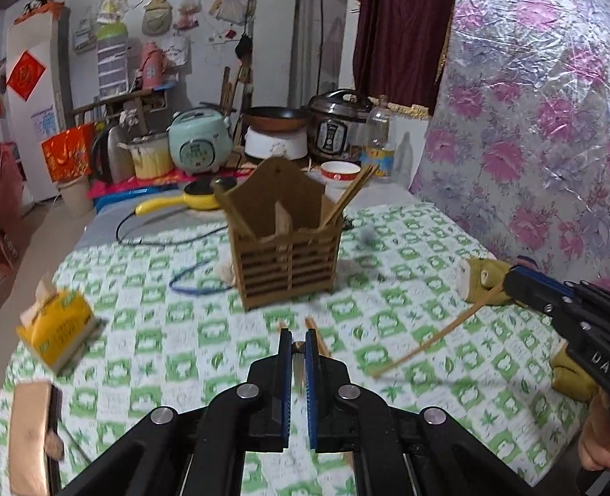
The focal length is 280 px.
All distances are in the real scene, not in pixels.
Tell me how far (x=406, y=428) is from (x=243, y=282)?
314 mm

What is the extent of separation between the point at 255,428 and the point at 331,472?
0.217 m

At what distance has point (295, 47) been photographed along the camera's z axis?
184.8cm

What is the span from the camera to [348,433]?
0.059m

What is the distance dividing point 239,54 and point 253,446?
2473 mm

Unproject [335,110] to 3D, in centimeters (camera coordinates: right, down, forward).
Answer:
(10.9, -49.3, 90.3)

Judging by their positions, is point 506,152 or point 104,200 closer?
point 506,152

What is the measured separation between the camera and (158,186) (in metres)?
0.830

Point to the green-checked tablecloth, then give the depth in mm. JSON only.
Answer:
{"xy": [162, 322], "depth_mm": 345}

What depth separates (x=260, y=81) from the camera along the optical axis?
1.933 metres

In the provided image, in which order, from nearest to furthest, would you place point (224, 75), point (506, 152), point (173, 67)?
point (506, 152), point (173, 67), point (224, 75)

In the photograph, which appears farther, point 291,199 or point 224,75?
point 224,75

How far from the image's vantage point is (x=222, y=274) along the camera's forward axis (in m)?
0.421

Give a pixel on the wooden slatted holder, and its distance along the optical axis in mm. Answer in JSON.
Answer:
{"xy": [291, 259], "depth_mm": 364}

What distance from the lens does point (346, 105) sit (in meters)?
0.913

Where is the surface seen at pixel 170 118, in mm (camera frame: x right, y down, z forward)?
(-1057, -1054, 1850)

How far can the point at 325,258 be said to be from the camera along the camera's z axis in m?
0.390

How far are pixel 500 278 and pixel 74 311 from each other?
0.665 meters

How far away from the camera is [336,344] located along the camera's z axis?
0.338 meters
